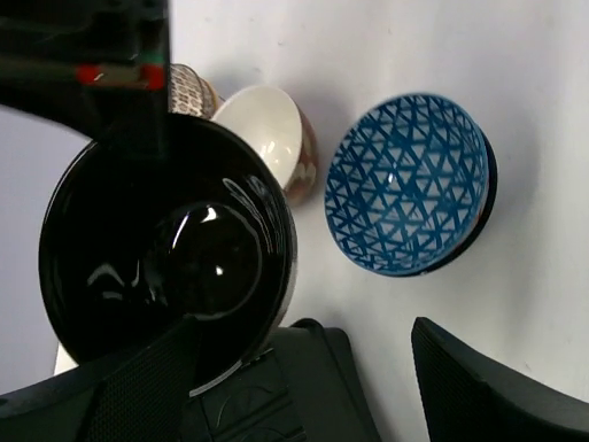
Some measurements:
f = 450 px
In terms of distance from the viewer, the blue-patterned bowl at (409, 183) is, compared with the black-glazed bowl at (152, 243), farther.
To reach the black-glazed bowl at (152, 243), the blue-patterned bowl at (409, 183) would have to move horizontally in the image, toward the left.
